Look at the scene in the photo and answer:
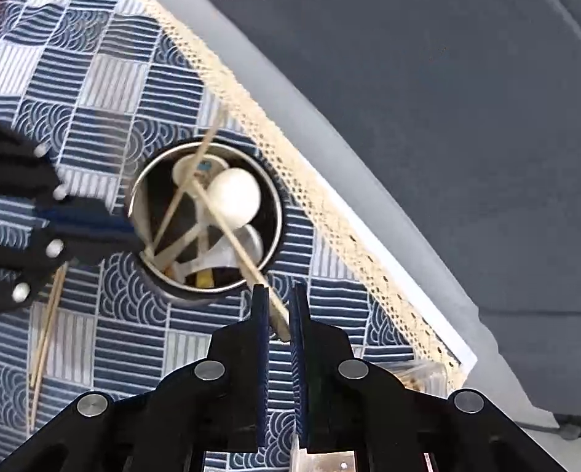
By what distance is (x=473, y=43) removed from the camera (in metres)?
0.23

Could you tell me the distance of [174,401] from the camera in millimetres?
70

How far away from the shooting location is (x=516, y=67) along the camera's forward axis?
21.9 cm

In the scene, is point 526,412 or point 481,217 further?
point 526,412

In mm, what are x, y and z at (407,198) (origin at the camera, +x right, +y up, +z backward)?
(137, 43, -429)

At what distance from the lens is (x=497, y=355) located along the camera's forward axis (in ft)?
1.55

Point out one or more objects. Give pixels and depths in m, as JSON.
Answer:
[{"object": "tablecloth", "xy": [75, 90], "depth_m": 0.365}]

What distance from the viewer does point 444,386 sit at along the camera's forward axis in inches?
15.13

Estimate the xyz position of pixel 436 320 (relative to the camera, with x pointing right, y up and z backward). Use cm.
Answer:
(18.8, -11.1, -45.7)

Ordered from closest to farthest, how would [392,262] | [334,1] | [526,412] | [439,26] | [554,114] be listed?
[554,114] → [439,26] → [334,1] → [392,262] → [526,412]

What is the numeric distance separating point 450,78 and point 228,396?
0.961 feet

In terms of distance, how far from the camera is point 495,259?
14.83 inches

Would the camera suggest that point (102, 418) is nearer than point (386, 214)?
Yes

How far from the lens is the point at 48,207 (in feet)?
0.52

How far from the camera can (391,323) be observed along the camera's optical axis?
0.43m

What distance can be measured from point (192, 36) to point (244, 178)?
0.952 ft

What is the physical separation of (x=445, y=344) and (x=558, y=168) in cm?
28.5

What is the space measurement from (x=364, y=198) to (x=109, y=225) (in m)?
0.34
